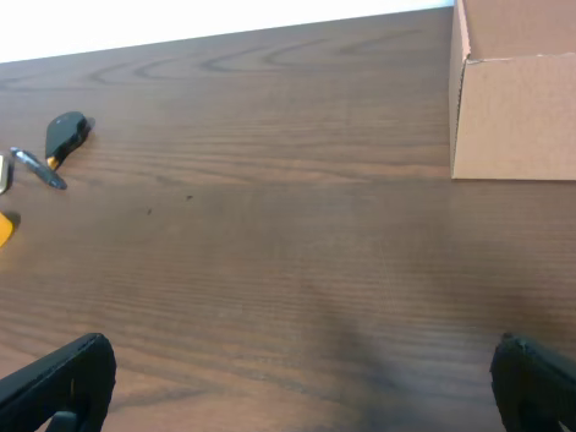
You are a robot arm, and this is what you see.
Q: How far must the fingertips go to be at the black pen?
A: About 43.7cm straight-line.
